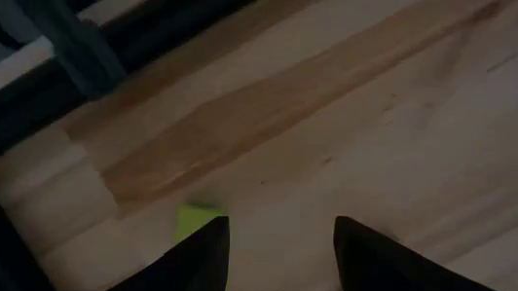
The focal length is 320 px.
lateral correction for the block at (197,217) = Left
TCP to the block at (197,217) along tool axis = 64 mm
